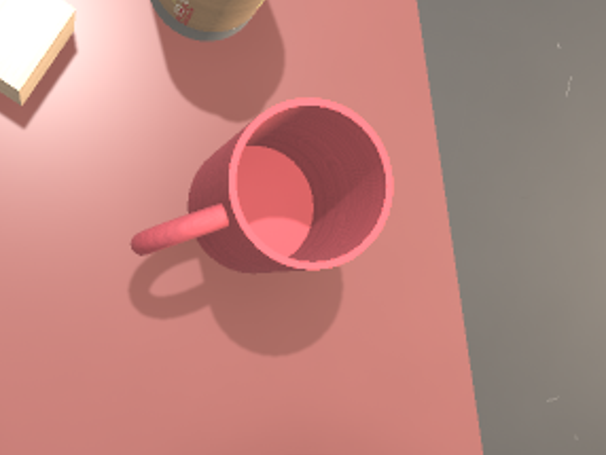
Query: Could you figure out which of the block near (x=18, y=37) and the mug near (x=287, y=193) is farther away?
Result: The mug is deeper.
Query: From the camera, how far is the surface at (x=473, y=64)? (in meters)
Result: 0.449 meters, roughly.
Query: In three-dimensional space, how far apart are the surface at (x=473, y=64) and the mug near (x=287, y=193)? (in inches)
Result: They're about 5.0 inches apart.
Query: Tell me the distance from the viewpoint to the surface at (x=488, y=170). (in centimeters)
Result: Looks like 44.7 centimeters.
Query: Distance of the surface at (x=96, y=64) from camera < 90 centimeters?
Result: Yes
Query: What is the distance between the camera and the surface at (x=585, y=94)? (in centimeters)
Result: I'd estimate 46.8 centimeters.
